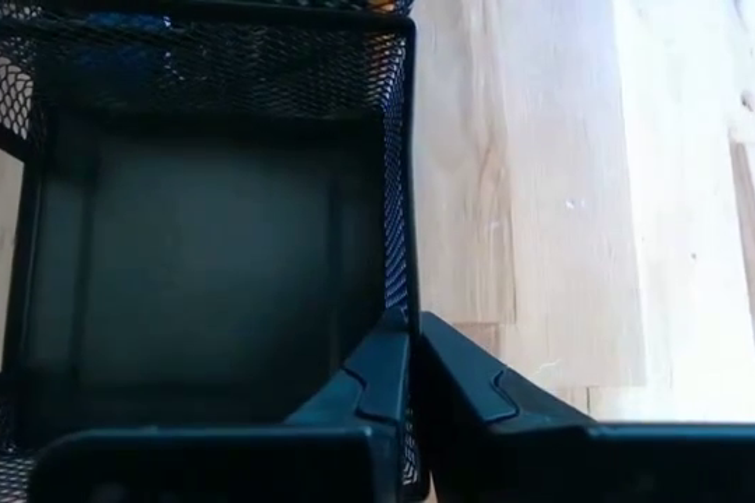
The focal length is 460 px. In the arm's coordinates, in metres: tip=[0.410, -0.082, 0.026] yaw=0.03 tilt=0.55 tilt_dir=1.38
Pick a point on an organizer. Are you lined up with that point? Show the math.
Organizer: pixel (202, 119)
Going straight down, the gripper lands at: (391, 331)
Error right in the image ≈ -0.061 m
Error up in the image ≈ 0.066 m
Image right, in the arm's axes = (cos(yaw), sin(yaw)) = (cos(0.03), sin(0.03)) = (1.000, 0.030)
Image up, in the arm's axes = (-sin(yaw), cos(yaw)) = (-0.030, 1.000)
Move = error right × image right + error up × image up = -0.061 × (1.000, 0.030) + 0.066 × (-0.030, 1.000) = (-0.063, 0.064) m
Goal = tip + move = (0.410, -0.082) + (-0.063, 0.064) = (0.347, -0.018) m
Length of the move = √((-0.063)² + 0.064²) = 0.090 m
Lined up (within 0.02 m)? 0.090 ≥ 0.02, so no
